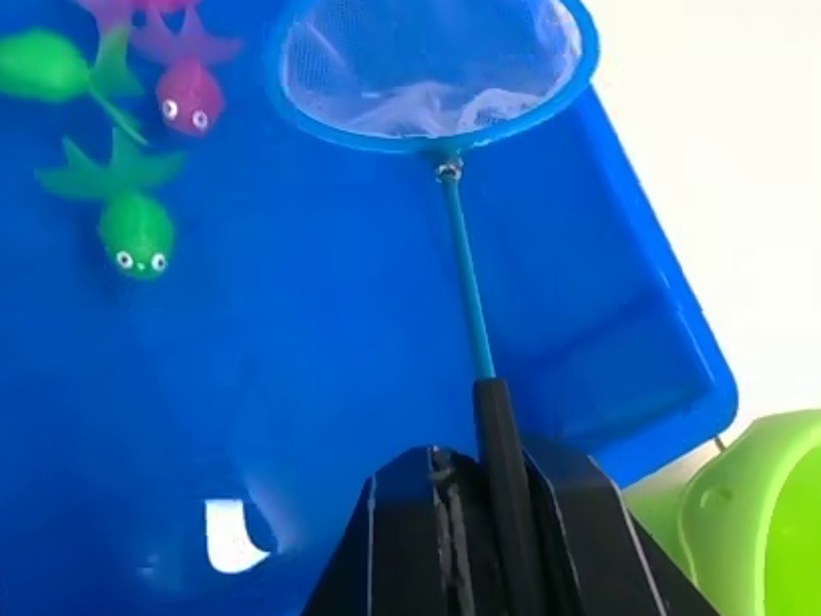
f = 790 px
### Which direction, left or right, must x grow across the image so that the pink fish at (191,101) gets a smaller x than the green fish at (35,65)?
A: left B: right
A

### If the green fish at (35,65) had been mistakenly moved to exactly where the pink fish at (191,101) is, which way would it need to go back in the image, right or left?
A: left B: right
A

